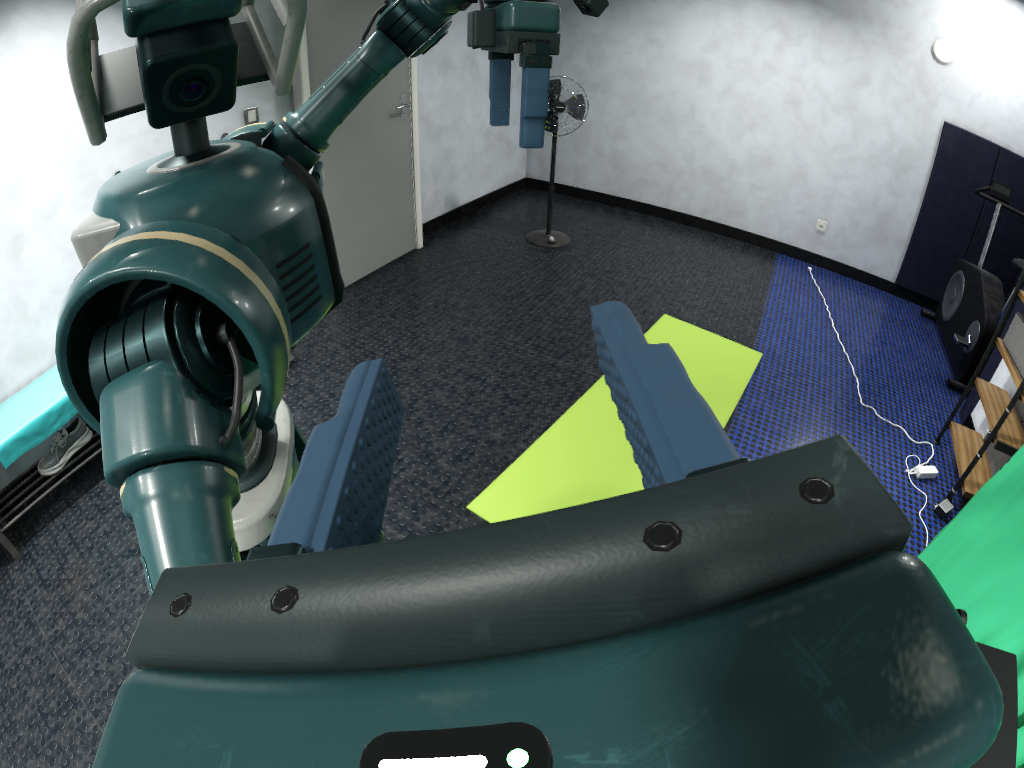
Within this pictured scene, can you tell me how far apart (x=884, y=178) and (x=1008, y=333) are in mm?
2064

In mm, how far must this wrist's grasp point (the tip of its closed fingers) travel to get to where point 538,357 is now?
2360

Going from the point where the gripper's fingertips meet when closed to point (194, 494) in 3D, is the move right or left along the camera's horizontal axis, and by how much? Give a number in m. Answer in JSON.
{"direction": "left", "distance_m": 0.172}

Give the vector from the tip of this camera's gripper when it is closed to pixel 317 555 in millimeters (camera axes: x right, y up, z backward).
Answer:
(-22, -32, 84)

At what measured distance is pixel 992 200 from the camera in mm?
2340

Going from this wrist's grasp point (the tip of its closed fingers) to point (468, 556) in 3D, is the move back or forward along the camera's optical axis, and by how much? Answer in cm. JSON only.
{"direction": "back", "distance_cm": 9.0}

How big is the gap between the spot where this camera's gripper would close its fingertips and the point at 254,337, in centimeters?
21.3

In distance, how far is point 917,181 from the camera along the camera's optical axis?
113.37 inches

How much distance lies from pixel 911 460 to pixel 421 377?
239.9 cm

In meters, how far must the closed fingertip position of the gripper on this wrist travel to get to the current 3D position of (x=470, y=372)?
2.250

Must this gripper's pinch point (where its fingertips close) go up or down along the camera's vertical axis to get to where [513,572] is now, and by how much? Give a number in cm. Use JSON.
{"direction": "down", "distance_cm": 2.9}

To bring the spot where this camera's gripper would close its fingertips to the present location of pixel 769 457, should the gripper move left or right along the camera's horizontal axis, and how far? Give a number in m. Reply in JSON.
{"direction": "right", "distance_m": 0.040}

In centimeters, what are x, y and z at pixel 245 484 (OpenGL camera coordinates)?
(-33.9, -12.8, -59.4)

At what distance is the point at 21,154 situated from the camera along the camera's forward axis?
3.903ft

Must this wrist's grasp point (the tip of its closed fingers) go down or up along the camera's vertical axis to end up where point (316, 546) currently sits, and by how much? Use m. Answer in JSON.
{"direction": "down", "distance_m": 0.037}

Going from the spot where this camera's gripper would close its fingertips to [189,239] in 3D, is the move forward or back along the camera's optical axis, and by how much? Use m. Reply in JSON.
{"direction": "forward", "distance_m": 0.123}

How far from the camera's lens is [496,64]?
47.1cm

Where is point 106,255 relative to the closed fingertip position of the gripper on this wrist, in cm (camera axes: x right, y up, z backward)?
(-24.6, 7.3, -9.5)

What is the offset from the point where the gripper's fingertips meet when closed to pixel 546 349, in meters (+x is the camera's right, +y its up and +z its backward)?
(0.176, 0.163, -2.410)

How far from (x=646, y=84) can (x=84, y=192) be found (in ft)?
12.818
